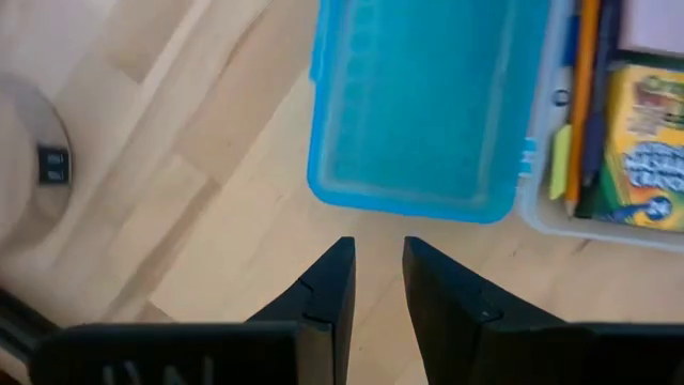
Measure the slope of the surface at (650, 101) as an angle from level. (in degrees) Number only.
6

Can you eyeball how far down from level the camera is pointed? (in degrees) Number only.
86

